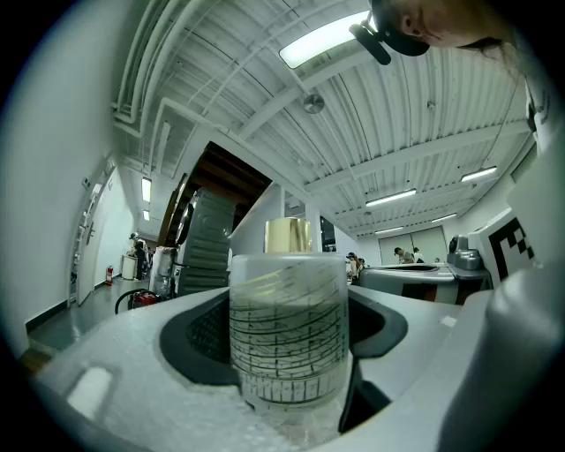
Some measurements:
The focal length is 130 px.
please estimate depth for the spot at (322,157)
[feet] 6.5
Find the depth of the bottle at (287,332). [feet] 0.2
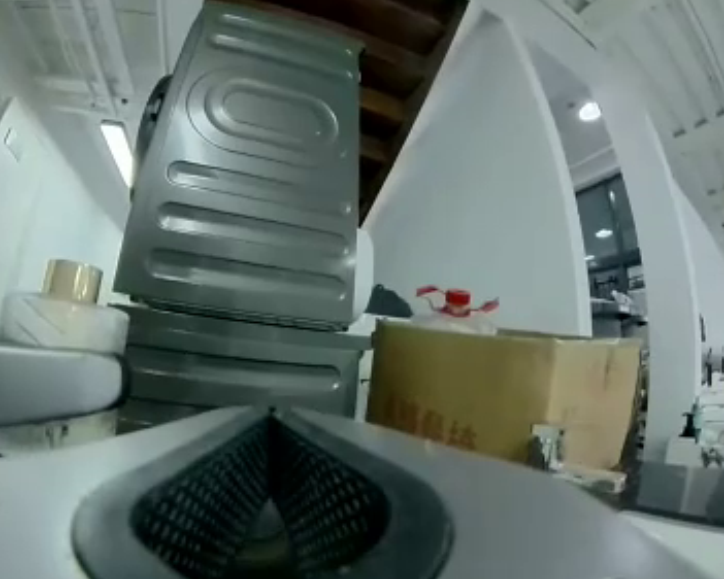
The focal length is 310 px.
please estimate depth for the cardboard box at (494,392)
[feet] 1.9
Find the depth of the spot at (227,165). [feet] 1.8
